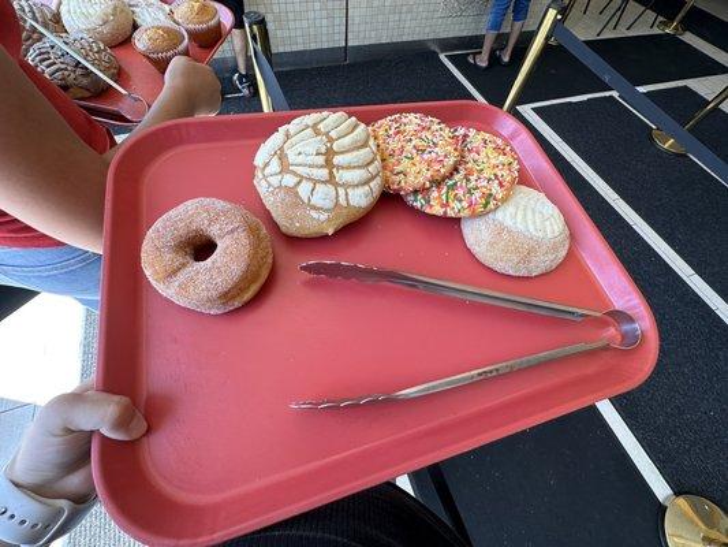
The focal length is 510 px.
Would a ruler show the muffin at pixel (160, 44) as wider than 2 inches? (Y/N)
Answer: Y
Roughly how long would you say the metal tongs at pixel (484, 297) is? [inches] Just the number.
Answer: 11.3
Hey, how wide's the shell-shaped pastry at pixel (318, 172)? [inches] Just the number.
Answer: 4.2
Could you tell me the width of the bread roll at pixel (519, 235)? [inches] Just the number.
Answer: 3.5
I'm curious how wide the sprinkle cookie at pixel (471, 178) is. [inches] Just the number.
Answer: 3.7
